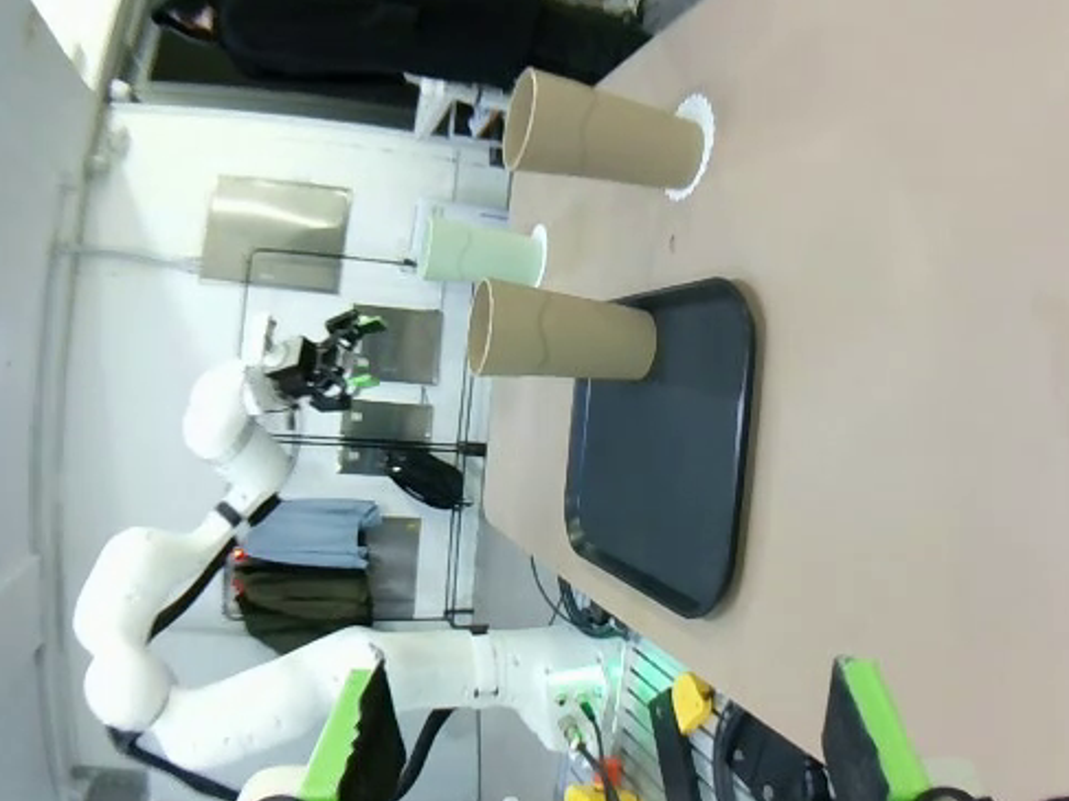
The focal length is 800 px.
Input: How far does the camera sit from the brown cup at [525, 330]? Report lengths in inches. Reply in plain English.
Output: The brown cup at [525, 330] sits 25.5 in from the camera.
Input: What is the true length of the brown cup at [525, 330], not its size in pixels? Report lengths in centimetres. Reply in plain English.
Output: Along its longest axis, the brown cup at [525, 330] measures 16.7 cm.
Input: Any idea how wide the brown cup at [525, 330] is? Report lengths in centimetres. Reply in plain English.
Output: The brown cup at [525, 330] is roughly 7.0 cm across.
